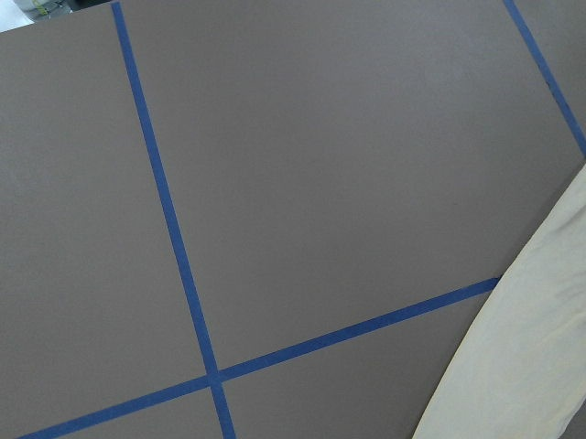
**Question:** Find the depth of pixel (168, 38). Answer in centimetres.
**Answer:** 44.1

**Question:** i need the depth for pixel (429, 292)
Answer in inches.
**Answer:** 15.1

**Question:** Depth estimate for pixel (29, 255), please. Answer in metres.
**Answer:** 0.389

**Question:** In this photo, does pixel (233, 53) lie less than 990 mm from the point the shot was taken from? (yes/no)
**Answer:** Yes

